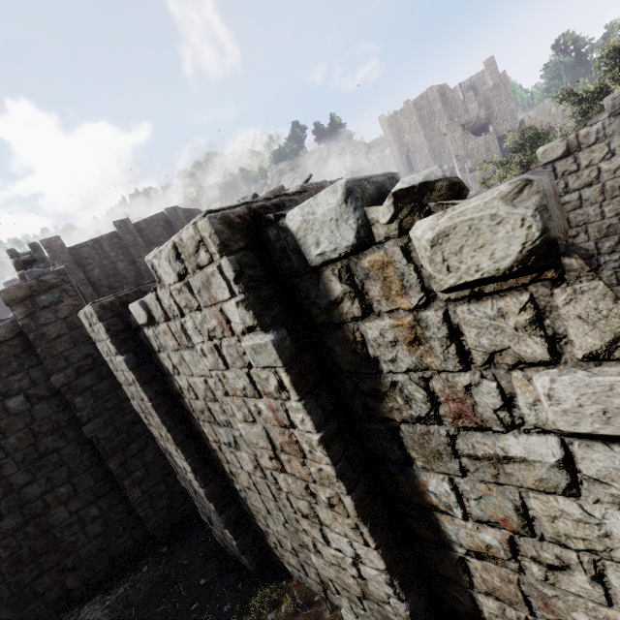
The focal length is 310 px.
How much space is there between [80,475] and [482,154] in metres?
58.8

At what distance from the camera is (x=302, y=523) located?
365 cm

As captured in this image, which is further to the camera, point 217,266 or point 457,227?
point 217,266

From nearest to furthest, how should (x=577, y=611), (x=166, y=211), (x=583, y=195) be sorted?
(x=577, y=611) < (x=583, y=195) < (x=166, y=211)

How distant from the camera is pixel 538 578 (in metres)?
2.37

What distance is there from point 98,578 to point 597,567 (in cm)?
1070

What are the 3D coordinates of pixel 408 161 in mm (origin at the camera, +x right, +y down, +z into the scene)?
(19229, -29081, 60625)

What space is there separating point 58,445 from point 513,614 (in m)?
9.39

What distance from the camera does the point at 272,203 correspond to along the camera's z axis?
280 centimetres

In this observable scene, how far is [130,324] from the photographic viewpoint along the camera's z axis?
5668mm

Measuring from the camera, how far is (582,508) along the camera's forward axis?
6.29 feet

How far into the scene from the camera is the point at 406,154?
60.0 m

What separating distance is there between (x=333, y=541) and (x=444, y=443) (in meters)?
1.93

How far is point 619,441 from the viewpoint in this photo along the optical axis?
1614mm

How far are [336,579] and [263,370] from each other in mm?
2921

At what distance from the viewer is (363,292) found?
2221 mm

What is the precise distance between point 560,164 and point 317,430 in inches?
389

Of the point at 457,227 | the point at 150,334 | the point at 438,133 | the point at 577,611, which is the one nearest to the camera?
the point at 457,227

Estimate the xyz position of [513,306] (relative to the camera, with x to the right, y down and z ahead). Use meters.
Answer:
(1.10, -0.02, 1.67)

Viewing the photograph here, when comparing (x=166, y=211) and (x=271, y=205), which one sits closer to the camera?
(x=271, y=205)

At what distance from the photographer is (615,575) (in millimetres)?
1974

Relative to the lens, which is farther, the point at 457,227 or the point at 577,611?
the point at 577,611

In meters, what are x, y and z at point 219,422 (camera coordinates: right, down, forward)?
(-1.47, 1.83, 5.04)
